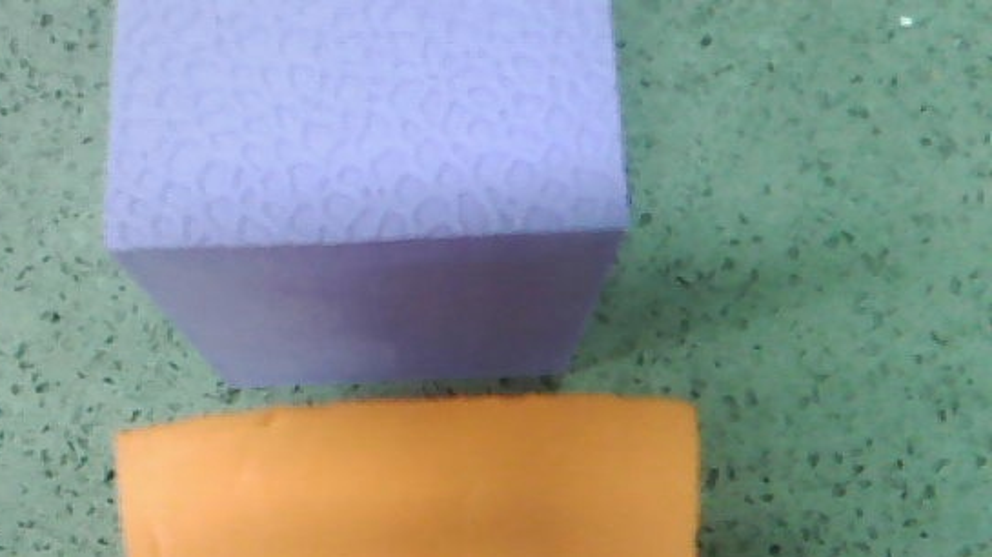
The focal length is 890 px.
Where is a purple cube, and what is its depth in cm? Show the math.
Position in the image: (363, 190)
Edges: (108, 192), (625, 192)
Size in pixels = 625 - 108 = 517 px
Real size ~ 5.9 cm
Distance from the camera = focal length * real size / size in pixels = 890 * 5.9 / 517 = 10.2 cm
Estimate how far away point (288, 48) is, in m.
0.108
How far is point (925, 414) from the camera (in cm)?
15.2
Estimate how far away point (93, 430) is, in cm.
15.9
